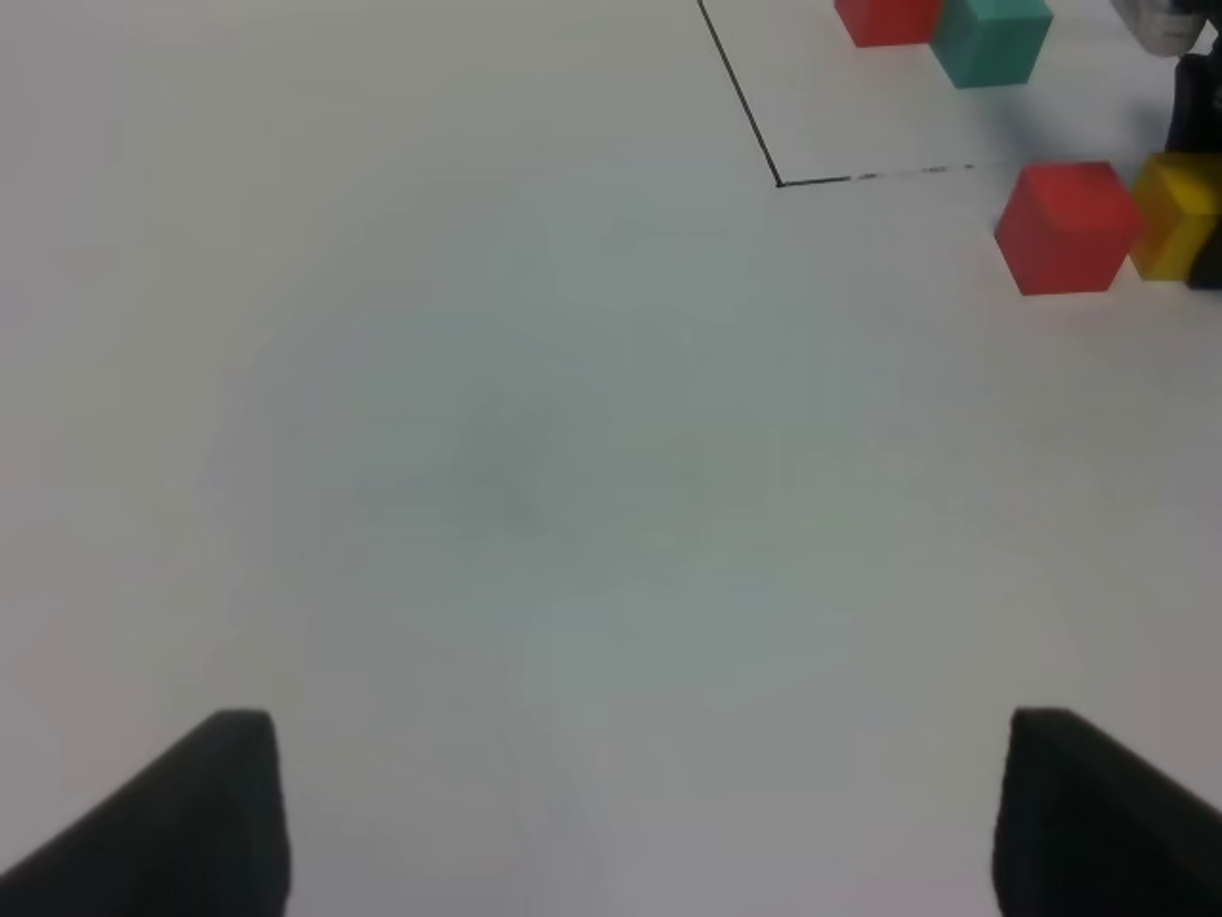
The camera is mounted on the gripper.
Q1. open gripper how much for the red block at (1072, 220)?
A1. About 5.8 cm.

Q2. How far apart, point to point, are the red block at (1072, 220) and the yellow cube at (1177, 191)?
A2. Roughly 4.8 cm.

